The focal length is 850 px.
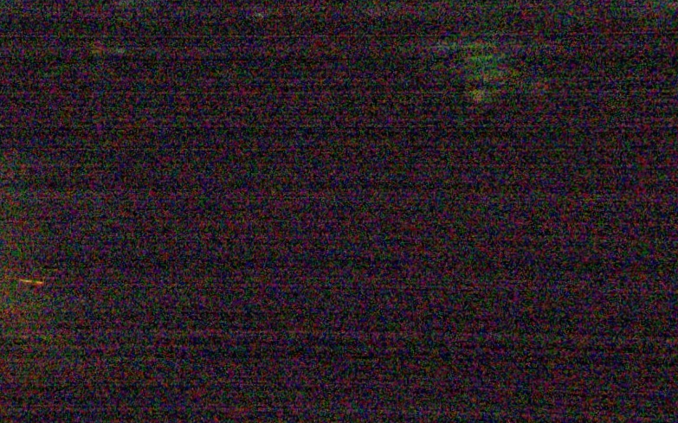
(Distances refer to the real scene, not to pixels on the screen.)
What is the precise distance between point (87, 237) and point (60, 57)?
170 inches

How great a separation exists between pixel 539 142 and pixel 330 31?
2306mm

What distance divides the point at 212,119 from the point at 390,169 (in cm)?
223

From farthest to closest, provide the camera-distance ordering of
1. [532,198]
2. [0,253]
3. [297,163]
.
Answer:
[297,163], [532,198], [0,253]

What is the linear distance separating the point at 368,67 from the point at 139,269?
369 centimetres

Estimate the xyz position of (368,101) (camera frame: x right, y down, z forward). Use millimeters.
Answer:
(248, -972, 7959)

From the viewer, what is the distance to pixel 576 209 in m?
7.96

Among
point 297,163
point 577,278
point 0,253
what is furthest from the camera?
point 297,163

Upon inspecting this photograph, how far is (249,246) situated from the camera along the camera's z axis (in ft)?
33.7

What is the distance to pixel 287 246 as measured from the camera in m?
10.4

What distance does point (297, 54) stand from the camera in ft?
28.6

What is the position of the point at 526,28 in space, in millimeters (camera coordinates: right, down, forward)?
(1652, -1611, 8155)

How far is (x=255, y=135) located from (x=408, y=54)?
5.90ft

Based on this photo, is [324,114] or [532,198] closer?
[532,198]

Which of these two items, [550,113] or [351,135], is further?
[550,113]

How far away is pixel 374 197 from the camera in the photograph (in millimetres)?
8807

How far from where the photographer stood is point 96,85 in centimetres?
967

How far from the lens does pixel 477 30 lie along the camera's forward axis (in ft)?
33.5

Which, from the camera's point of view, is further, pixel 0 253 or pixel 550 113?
pixel 550 113

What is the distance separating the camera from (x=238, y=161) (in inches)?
371

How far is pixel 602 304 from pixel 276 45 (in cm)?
417

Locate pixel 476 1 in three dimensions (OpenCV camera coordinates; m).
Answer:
(1.37, -2.07, 9.01)

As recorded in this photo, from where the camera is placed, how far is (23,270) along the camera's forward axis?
4214 millimetres
